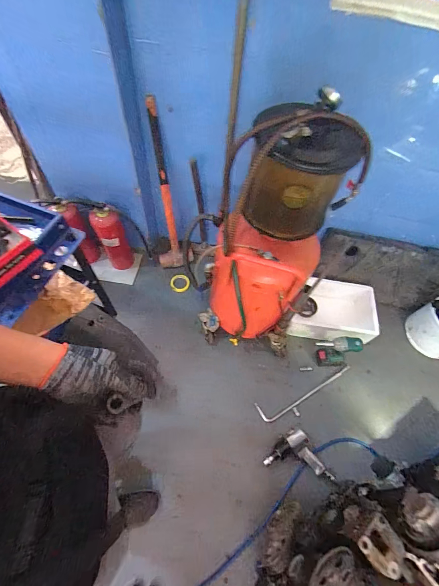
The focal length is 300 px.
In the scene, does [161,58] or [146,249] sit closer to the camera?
[161,58]

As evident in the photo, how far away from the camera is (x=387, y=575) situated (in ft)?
2.17

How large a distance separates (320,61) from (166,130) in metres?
0.61

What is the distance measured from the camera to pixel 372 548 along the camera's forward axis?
0.69 m

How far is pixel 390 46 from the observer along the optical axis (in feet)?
2.98

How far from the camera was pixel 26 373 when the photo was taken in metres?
0.38

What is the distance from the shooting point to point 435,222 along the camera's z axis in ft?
4.36

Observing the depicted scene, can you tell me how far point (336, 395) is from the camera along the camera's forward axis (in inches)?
55.63

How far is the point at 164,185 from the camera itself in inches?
53.43

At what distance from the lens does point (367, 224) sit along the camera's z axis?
4.629ft

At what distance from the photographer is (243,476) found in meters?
1.26

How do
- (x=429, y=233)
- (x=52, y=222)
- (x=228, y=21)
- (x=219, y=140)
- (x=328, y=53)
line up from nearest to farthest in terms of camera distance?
(x=228, y=21)
(x=52, y=222)
(x=328, y=53)
(x=219, y=140)
(x=429, y=233)

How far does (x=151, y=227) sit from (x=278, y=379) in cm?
99.0

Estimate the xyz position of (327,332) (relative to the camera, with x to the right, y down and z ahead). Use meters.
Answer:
(0.534, 0.193, 1.465)

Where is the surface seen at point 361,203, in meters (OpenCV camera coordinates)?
(0.673, -0.427, 1.365)

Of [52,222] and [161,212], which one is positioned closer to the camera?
[52,222]

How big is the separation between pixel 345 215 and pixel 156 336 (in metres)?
1.11

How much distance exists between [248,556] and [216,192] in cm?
148.8

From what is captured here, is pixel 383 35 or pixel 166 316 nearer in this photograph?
pixel 383 35

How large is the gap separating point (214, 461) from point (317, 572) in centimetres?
61.7

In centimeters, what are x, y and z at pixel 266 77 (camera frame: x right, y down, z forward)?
(16.6, -76.3, 100.4)

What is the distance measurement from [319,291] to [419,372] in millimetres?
634

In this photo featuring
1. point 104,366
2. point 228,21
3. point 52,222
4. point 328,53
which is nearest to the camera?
point 104,366
